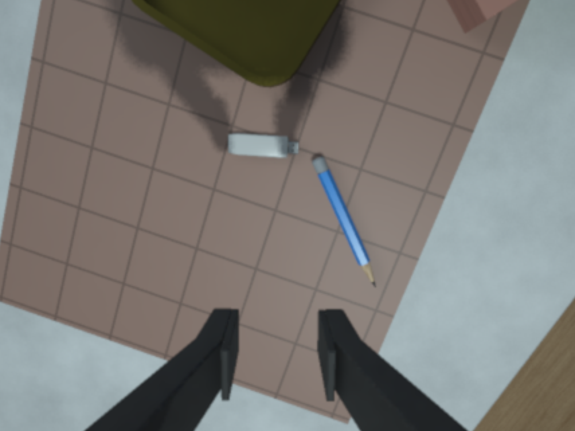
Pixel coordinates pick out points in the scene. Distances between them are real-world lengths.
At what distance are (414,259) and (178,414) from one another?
0.787 ft

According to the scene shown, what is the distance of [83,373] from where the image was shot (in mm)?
360

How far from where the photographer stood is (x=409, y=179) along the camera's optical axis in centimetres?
30.9

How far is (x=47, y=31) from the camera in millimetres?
308

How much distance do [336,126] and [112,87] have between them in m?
0.154

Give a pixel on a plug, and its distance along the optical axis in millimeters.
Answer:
[261, 145], 306 millimeters

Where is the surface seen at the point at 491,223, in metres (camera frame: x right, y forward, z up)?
(0.135, 0.310, -0.006)

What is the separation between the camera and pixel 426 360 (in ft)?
1.095

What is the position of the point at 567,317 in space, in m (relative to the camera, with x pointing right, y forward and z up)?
(0.561, 0.932, -0.206)

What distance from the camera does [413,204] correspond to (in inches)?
12.27

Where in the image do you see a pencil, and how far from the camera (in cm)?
(343, 216), 30.9 cm

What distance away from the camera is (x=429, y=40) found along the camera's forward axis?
29.1 cm

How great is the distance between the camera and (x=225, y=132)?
0.312 m

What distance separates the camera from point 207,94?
0.308 m
